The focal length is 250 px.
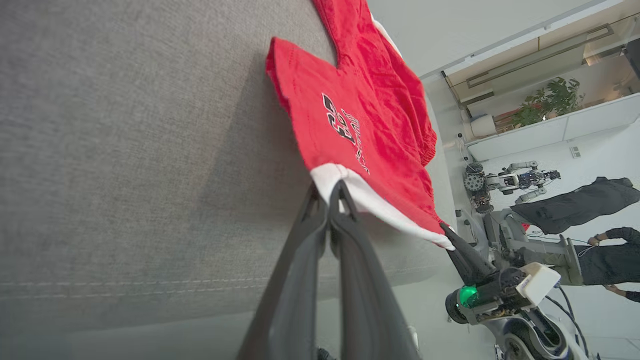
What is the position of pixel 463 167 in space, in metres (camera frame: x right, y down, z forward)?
(1.662, -0.064, 2.774)

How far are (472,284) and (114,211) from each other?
0.353 m

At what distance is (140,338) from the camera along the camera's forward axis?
0.128 meters

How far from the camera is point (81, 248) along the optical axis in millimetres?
107

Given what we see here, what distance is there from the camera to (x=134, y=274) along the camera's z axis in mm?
123

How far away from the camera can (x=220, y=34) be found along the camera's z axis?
155 mm

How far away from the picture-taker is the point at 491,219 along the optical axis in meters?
2.534

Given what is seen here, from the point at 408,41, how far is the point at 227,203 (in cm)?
89.0

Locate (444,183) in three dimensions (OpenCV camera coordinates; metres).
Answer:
(0.289, 0.024, 0.557)

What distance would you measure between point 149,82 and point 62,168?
0.055 meters

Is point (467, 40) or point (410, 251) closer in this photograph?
point (410, 251)

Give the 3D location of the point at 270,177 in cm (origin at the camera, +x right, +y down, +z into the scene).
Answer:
(-3.4, 0.3, 17.8)

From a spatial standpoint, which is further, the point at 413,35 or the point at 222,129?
the point at 413,35

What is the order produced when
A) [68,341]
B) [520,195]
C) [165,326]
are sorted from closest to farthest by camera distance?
[68,341]
[165,326]
[520,195]

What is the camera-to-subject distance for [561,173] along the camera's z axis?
258.8 cm

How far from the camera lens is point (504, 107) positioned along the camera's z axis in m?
3.455

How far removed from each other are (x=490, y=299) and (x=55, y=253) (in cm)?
37.0

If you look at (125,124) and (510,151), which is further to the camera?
(510,151)

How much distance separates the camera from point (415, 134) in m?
0.340

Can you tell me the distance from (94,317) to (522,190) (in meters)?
3.195

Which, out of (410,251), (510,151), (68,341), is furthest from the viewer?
(510,151)

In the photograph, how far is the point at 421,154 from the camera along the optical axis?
350 mm

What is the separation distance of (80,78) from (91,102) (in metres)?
0.011
